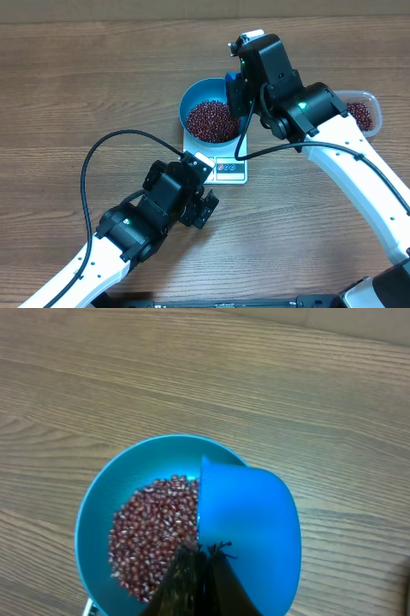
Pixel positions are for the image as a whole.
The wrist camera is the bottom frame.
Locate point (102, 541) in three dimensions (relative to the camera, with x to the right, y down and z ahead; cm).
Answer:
(-9.4, 7.3, 25.7)

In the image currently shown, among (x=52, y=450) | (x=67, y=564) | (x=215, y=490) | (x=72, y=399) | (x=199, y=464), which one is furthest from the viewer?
(x=72, y=399)

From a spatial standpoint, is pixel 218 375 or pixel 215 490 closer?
pixel 215 490

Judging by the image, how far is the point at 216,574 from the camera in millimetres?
72

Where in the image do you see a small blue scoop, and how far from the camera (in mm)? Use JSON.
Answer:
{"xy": [248, 523], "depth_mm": 106}

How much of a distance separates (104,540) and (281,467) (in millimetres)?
216

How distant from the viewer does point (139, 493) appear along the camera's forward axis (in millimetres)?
290

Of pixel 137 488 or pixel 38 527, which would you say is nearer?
pixel 137 488

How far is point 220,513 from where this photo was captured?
0.107 m

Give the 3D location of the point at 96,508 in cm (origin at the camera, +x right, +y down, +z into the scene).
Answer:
(-9.9, 4.2, 25.3)

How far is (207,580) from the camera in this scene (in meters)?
0.078

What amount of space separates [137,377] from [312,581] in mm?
344

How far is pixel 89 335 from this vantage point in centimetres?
43.2

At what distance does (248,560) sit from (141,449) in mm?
180

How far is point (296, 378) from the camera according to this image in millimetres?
380

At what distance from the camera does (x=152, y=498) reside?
28.7 cm

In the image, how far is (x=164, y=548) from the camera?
0.269m

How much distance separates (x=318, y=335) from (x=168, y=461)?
297 mm
